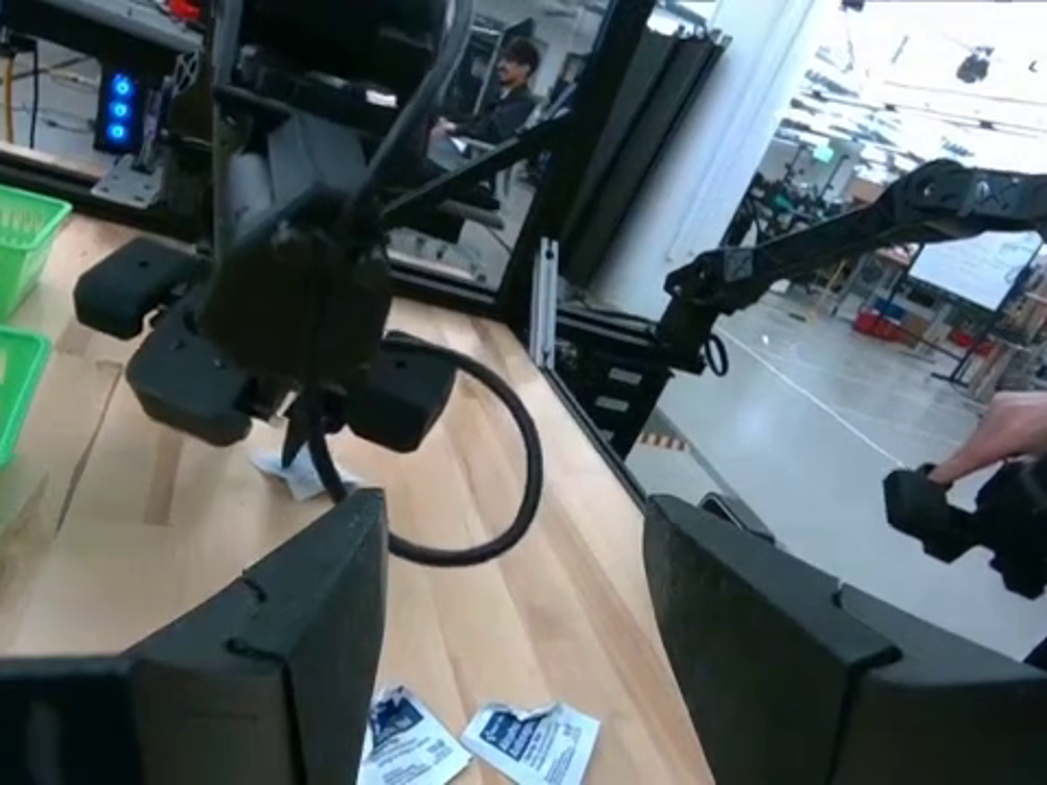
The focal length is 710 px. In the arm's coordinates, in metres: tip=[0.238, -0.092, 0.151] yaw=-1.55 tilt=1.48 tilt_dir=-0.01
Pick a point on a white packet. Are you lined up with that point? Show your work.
White packet: at (533, 744)
Where the gripper would land, going straight down: below the picture
Gap right in the picture: about 0.082 m
Gap up in the picture: about 0.111 m
Picture right, in the arm's axes = (cos(yaw), sin(yaw)) = (cos(-1.55), sin(-1.55)) = (0.021, -1.000)
Picture up, in the arm's axes = (-sin(yaw), cos(yaw)) = (1.000, 0.021)
Move = gap right * picture right + gap up * picture up = 0.082 * (0.021, -1.000) + 0.111 * (1.000, 0.021) = (0.113, -0.080) m
Target = tip + move = (0.238, -0.092) + (0.113, -0.080) = (0.351, -0.172) m
Length of the move = sqrt(0.113^2 + (-0.080)^2) = 0.138 m
Lined up (within 0.02 m)? 0.138 >= 0.02, so no
